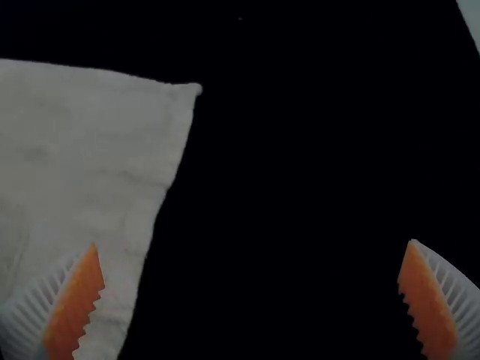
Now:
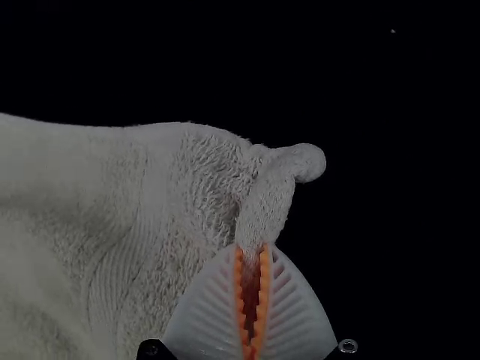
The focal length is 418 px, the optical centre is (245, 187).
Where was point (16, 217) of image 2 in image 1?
out of view
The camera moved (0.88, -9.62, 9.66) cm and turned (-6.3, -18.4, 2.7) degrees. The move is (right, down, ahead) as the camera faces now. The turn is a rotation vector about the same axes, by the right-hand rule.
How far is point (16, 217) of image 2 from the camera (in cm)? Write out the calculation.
Same point in image 1: out of view, so can't triangulate
Depth by eye ~ 16.2 cm
